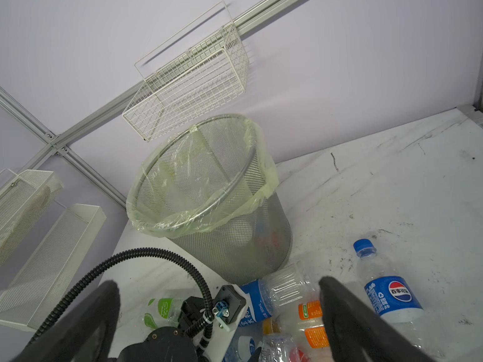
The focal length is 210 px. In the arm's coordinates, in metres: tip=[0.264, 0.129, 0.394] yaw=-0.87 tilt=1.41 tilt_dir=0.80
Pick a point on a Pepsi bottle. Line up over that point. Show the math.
Pepsi bottle: pixel (396, 305)
Where the gripper would land: below the picture
Offset right in the picture ≈ 0.102 m
Offset up in the picture ≈ 0.079 m
Picture right, in the arm's axes = (cos(yaw), sin(yaw)) = (cos(-0.87), sin(-0.87)) = (0.645, -0.764)
Picture up, in the arm's axes = (-sin(yaw), cos(yaw)) = (0.764, 0.645)
Move = offset right × picture right + offset up × picture up = 0.102 × (0.645, -0.764) + 0.079 × (0.764, 0.645) = (0.126, -0.027) m
Target = tip + move = (0.264, 0.129) + (0.126, -0.027) = (0.390, 0.102) m
Distance to move = √(0.126² + (-0.027)²) = 0.129 m
Lined up already (within 0.02 m)? 0.129 ≥ 0.02, so no
